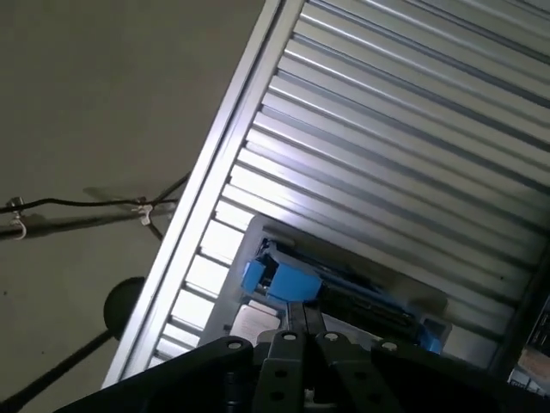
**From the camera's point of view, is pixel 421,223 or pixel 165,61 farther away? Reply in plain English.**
From the camera's viewpoint, the farther of pixel 165,61 and pixel 421,223 is pixel 165,61.

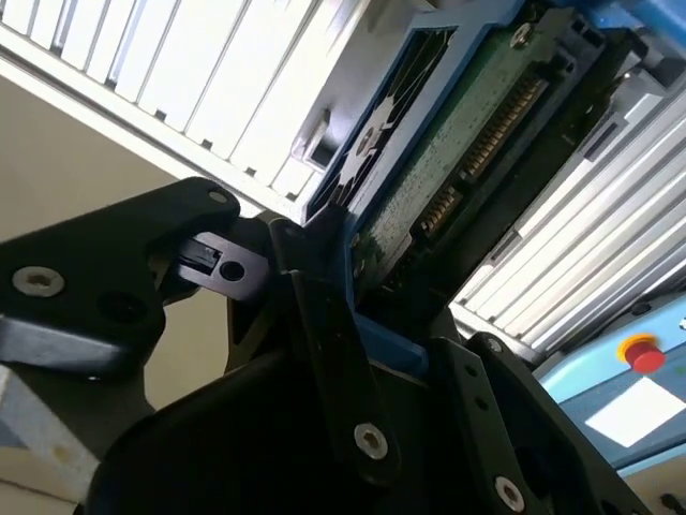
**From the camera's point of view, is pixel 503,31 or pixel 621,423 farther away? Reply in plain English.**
From the camera's viewpoint, the farther of pixel 621,423 and pixel 503,31 is pixel 621,423.

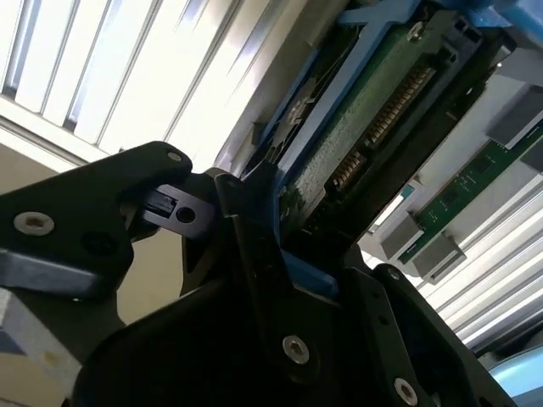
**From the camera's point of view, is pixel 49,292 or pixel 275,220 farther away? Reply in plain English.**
From the camera's viewpoint, the farther of pixel 275,220 and pixel 49,292 is pixel 275,220.

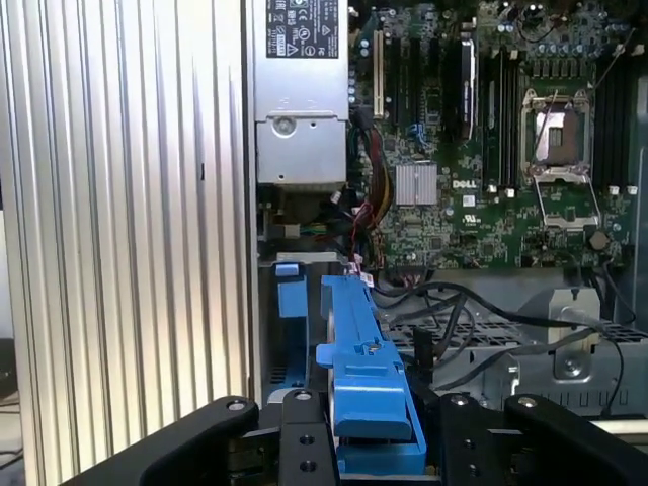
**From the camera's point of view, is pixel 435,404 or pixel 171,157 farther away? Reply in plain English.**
From the camera's viewpoint, the farther of pixel 171,157 and pixel 435,404 is pixel 171,157.

